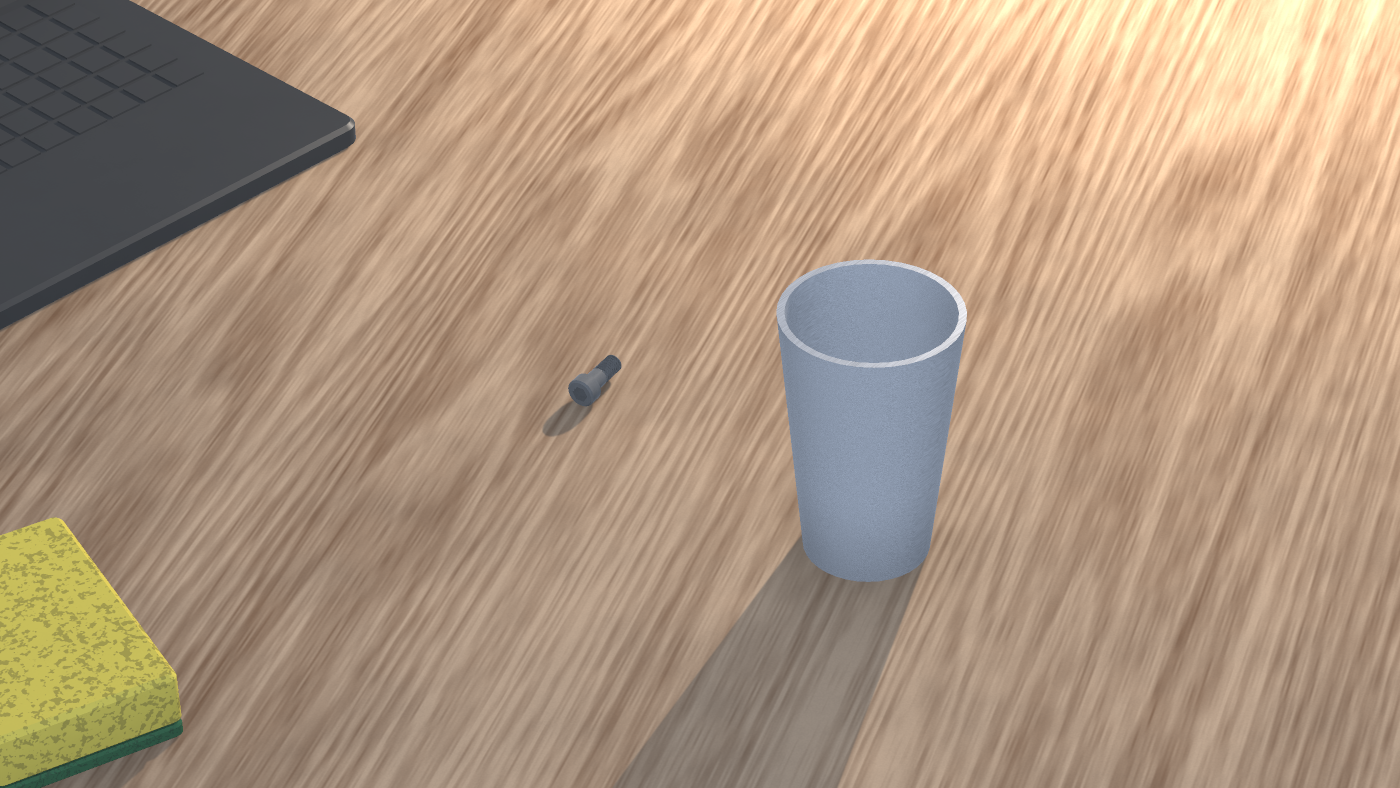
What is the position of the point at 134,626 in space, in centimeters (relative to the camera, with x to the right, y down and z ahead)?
(-20.7, 8.5, 132.9)

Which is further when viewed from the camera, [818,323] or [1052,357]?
[1052,357]

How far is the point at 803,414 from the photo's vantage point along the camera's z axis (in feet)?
4.436

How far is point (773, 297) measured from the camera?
155.0cm

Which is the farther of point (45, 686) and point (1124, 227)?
point (1124, 227)

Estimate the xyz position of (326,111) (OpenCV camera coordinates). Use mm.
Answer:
(-170, -129, 1653)

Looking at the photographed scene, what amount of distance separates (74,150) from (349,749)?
0.421m

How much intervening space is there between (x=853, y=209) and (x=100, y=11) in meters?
0.388

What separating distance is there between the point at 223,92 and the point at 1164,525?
1.669 feet

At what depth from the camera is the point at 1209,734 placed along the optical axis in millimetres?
1319

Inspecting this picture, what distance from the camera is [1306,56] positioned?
1709mm

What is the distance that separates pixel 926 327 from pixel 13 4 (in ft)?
1.872

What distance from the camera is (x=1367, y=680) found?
134.3cm

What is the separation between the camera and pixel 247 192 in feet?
5.284

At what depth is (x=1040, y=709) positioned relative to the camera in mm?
1331

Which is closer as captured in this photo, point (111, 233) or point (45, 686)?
point (45, 686)

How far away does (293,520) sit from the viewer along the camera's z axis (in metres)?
1.427
